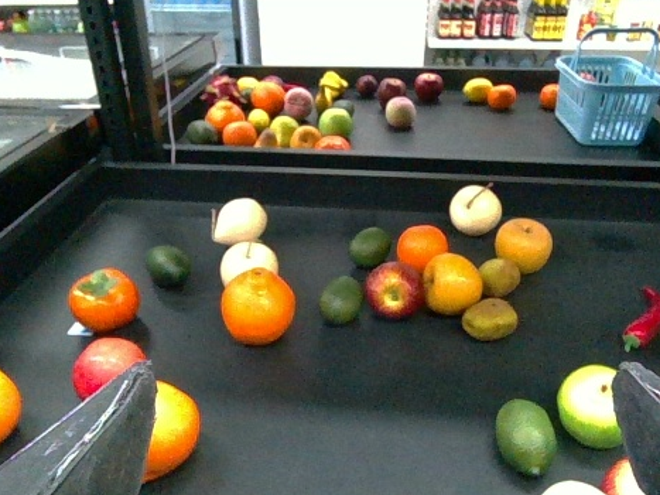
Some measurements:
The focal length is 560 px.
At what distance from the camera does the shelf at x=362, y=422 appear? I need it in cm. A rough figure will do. 62
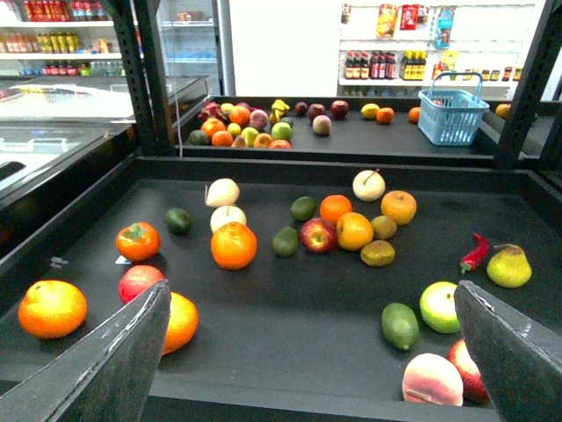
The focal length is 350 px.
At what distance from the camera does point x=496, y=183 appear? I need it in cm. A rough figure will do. 100
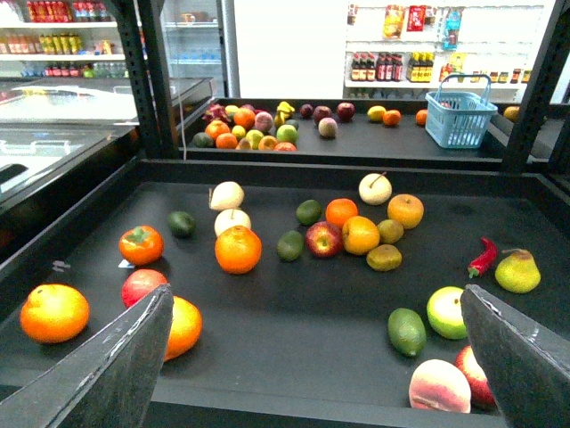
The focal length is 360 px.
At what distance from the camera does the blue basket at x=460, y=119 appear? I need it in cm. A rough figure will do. 135
